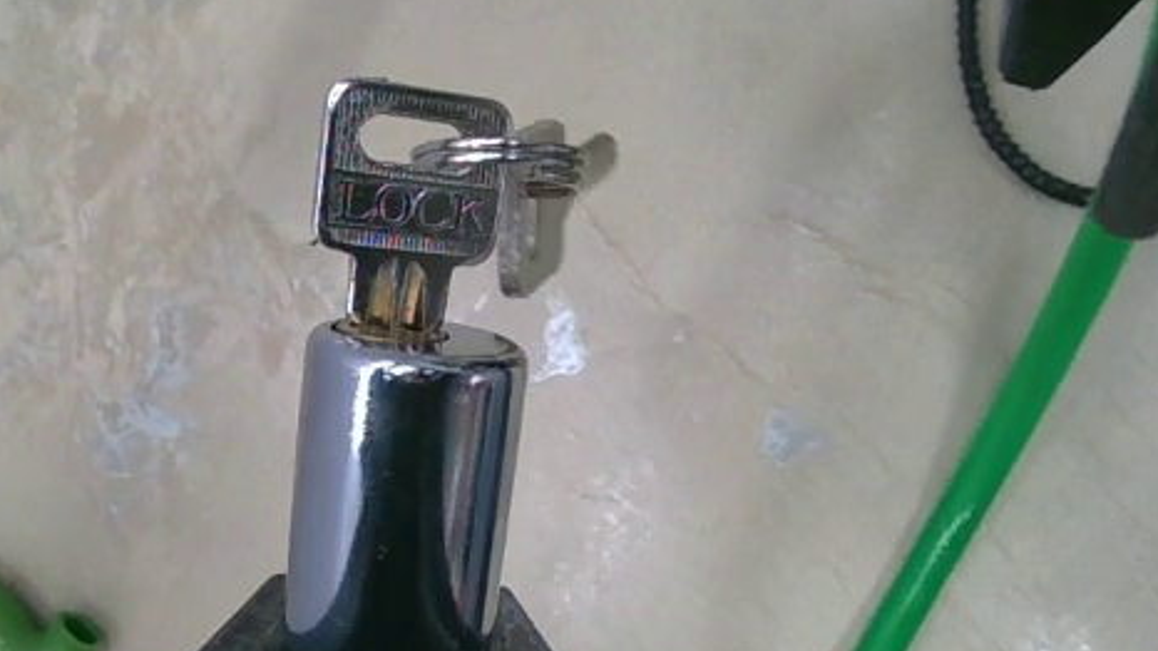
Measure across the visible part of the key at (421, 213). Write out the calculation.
Physical span: about 1.7 cm
Opposite edges: (318, 198), (497, 225)
Span in pixels = sqrt((497 - 318)^2 + (225 - 198)^2) = 181 px
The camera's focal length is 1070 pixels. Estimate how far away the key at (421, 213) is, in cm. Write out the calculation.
Depth = focal length * physical span / span in pixels = 1070 * 1.7 / 181 = 10.0 cm
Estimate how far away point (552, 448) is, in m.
0.32
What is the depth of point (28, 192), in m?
0.37
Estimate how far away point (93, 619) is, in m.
0.39
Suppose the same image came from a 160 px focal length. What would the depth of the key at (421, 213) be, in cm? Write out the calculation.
Depth = focal length * physical span / span in pixels = 160 * 1.7 / 181 = 1.5 cm
